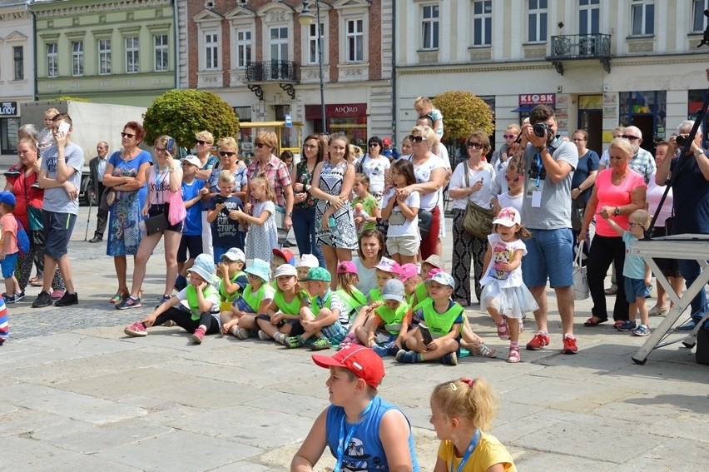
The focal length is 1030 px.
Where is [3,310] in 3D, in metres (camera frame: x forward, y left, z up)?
(8.76, 2.98, -0.64)

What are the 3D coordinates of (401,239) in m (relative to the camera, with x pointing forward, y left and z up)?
(10.16, -0.46, -0.03)

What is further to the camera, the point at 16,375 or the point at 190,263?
the point at 190,263

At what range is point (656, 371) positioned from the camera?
764 centimetres

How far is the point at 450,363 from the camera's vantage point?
790 centimetres

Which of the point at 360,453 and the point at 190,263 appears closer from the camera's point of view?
the point at 360,453

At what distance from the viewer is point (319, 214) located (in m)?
10.9

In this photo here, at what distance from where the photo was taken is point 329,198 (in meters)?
10.6

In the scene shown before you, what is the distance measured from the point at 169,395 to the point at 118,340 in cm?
228

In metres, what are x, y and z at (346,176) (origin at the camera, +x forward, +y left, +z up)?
(10.70, 0.08, 0.62)

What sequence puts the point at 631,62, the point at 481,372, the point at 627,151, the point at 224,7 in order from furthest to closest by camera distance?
the point at 224,7
the point at 631,62
the point at 627,151
the point at 481,372

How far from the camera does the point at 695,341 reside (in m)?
8.39

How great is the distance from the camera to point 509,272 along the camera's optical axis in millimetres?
8258

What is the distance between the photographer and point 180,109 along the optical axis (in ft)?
120

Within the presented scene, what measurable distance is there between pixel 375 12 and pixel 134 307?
114 feet

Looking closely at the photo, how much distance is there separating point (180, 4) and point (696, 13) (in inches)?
961

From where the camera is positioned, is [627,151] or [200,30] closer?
[627,151]

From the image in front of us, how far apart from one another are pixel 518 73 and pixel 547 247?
32.8 m

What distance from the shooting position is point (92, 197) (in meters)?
22.8

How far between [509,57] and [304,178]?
1182 inches

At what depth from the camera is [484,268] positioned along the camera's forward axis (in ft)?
31.7

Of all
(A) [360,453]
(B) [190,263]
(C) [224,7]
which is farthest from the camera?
(C) [224,7]

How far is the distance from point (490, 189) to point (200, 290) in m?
3.10
